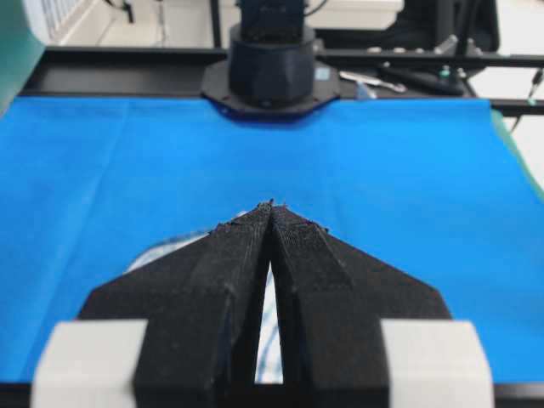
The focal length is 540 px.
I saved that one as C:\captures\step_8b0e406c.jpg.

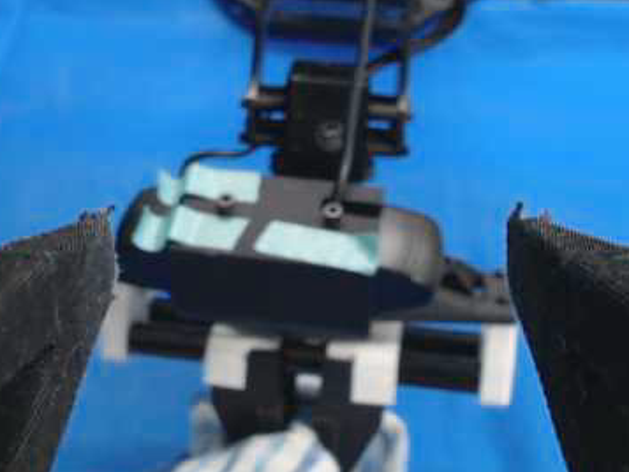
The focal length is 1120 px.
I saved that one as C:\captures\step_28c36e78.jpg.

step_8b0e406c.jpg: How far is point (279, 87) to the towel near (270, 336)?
I get 42.3 centimetres.

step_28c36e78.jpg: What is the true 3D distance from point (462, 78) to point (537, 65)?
Best guess: 5.2 centimetres.

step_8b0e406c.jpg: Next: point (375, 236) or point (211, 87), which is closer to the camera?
That's point (375, 236).

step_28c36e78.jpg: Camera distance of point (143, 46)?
The depth is 69.0 centimetres.

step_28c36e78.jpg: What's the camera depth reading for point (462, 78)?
It's 68.2 centimetres away.

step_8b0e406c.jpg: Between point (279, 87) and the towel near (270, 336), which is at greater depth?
Probably point (279, 87).

